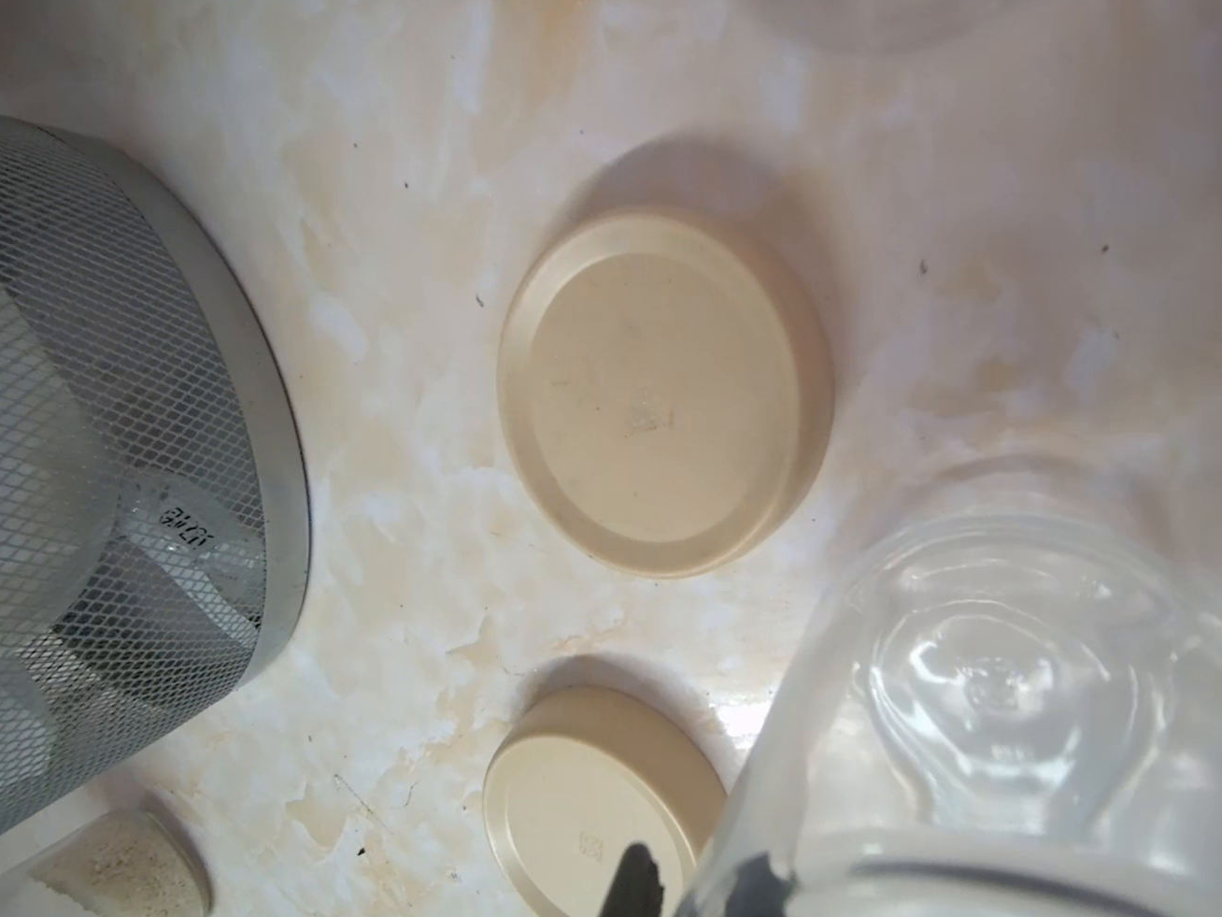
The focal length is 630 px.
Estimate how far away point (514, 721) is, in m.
0.22
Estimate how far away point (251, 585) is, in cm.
22.5
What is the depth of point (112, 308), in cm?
18.4
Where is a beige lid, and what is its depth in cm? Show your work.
Position in the image: (661, 358)
Edges: (499, 392), (831, 392)
Apparent span = 831 − 499 = 332 px
Real span ≈ 8.4 cm
Depth = focal length × real span ÷ apparent span = 630 × 8.4 ÷ 332 = 15.9 cm
